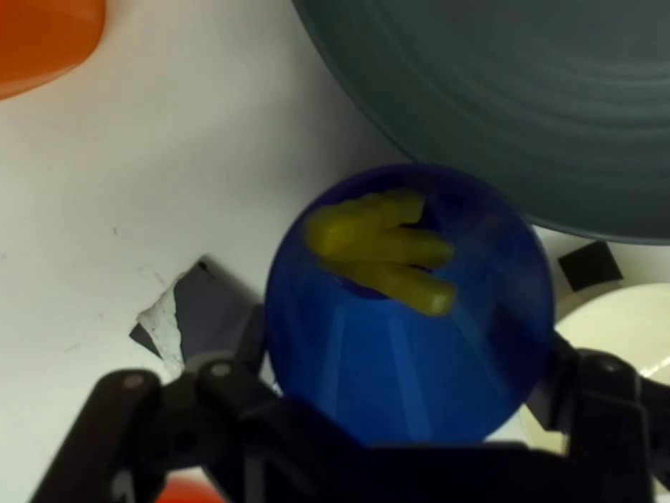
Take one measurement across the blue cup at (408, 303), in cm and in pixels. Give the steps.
Physical size ~ 7.7 cm
Edges: (265, 306), (553, 301)
Size in the image = sqrt((553 - 265)**2 + (306 - 301)**2) = 288 px
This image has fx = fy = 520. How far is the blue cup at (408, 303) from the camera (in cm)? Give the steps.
Depth = focal length * physical size / size in the image = 520 * 7.7 / 288 = 13.9 cm
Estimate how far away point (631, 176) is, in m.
0.176
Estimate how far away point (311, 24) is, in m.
0.156
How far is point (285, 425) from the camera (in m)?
0.092
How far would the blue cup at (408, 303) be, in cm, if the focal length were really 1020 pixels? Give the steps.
Depth = focal length * physical size / size in the image = 1020 * 7.7 / 288 = 27.3 cm
